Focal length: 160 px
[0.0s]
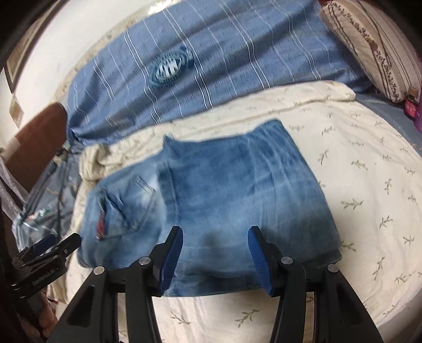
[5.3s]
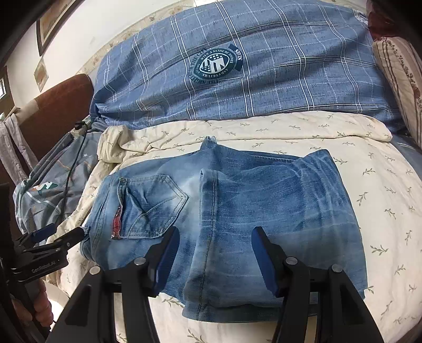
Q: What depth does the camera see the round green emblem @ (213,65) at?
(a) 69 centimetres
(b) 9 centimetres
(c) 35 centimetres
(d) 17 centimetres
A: (c) 35 centimetres
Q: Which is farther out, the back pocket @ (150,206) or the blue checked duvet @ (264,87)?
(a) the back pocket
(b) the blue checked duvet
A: (b) the blue checked duvet
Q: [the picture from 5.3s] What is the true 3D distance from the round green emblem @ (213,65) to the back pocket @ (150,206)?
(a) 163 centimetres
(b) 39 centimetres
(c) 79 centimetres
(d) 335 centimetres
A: (b) 39 centimetres
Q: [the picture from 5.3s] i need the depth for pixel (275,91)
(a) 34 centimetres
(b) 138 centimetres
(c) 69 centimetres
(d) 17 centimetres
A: (a) 34 centimetres
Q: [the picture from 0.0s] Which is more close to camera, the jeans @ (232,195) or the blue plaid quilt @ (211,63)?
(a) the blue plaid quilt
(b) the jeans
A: (b) the jeans
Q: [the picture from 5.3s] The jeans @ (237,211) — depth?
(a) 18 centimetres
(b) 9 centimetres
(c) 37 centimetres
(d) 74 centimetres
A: (a) 18 centimetres
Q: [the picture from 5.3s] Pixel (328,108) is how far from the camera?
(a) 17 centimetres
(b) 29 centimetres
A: (b) 29 centimetres
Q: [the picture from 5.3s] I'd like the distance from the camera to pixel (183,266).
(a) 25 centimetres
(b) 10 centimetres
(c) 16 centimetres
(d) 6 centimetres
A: (c) 16 centimetres
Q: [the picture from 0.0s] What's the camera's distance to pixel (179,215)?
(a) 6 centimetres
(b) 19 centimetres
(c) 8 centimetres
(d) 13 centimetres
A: (b) 19 centimetres
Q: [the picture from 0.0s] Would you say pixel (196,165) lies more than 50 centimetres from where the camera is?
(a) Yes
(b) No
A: (b) No
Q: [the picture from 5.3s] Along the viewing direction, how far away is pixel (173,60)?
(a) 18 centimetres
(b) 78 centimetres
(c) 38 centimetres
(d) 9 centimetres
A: (c) 38 centimetres
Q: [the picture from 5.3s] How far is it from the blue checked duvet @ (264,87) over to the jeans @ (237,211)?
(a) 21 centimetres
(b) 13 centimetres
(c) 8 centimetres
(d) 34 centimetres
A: (d) 34 centimetres
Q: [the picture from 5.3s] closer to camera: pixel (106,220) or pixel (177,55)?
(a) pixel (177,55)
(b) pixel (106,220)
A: (b) pixel (106,220)
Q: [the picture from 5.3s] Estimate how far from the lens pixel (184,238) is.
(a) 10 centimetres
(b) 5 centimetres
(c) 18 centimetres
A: (c) 18 centimetres
